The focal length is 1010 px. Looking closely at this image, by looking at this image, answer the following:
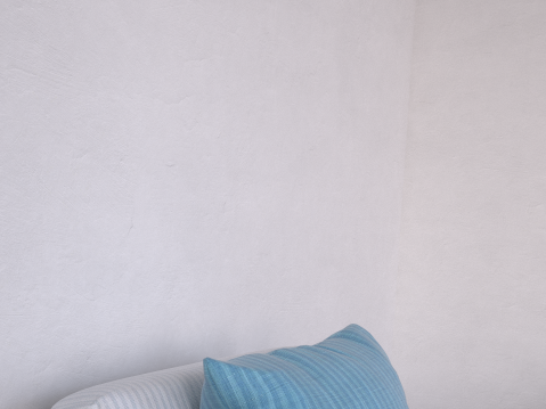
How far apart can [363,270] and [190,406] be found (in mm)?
1432

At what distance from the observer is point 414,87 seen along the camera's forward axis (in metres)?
3.09

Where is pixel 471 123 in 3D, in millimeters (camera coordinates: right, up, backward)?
(598, 246, -3020)

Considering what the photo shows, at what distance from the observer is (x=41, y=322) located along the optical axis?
1.46m

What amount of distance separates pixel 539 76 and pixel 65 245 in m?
1.86

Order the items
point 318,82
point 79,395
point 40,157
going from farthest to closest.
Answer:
point 318,82 > point 40,157 > point 79,395

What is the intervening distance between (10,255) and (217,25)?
2.26ft

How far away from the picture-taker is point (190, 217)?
1846 millimetres

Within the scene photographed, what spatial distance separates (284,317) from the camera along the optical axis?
7.48ft

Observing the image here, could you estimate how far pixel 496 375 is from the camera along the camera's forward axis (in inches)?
117

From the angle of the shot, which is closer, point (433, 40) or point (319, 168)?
point (319, 168)

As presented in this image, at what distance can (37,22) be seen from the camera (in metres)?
1.42

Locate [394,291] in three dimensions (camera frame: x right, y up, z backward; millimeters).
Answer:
(375, -267, -3087)

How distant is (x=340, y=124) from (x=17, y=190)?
49.7 inches

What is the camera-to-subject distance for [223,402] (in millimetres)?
1303

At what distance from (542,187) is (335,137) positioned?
0.77 metres

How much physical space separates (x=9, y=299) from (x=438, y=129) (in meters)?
1.90

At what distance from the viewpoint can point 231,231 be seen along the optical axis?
2.00m

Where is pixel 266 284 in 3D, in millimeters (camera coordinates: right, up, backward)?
(-14, -171, -2173)

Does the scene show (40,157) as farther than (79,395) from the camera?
Yes

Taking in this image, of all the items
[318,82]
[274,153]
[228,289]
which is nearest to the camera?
[228,289]

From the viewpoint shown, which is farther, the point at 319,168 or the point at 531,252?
the point at 531,252

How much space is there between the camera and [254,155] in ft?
6.83
